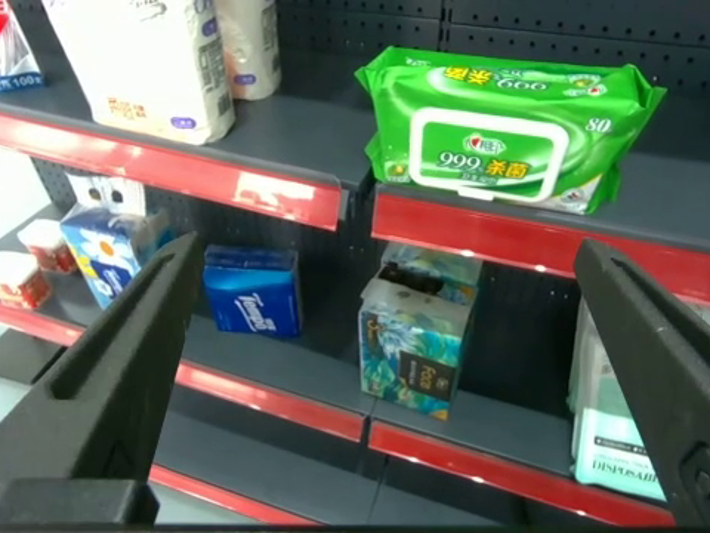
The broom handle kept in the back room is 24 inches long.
Let me know the depth of the surface at (380, 82). In centimeters, please.
36.7
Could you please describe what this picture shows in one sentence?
A gripper's dark jaws frame dark store shelves with red front edges, which hold tissue packs, wipes and other packaged goods.
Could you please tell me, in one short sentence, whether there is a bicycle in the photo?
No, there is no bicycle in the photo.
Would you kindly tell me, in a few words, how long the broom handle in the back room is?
24 inches
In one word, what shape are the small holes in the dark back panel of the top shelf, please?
Round
hey which is further back, the surface at (262, 299) or the green wipes pack at (505, 126)
surface at (262, 299)
How far away from the viewer does the surface at (286, 471) sit? In centimeters, please.
102.6
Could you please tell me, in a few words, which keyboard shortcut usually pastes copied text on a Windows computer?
Ctrl + V
